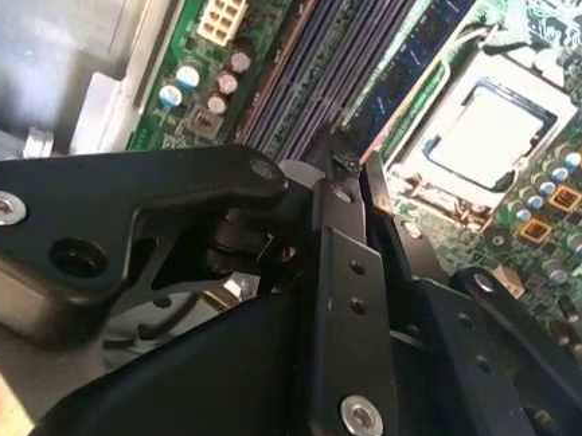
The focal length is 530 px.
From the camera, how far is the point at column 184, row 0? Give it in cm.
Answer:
The depth is 18.0 cm.
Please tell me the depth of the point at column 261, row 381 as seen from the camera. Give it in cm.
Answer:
Approximately 7.2 cm.
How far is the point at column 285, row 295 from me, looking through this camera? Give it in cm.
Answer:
Somewhere near 9.1 cm.
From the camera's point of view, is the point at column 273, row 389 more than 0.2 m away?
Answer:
no
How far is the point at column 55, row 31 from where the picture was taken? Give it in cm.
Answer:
About 20.3 cm.
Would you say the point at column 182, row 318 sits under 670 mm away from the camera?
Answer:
yes
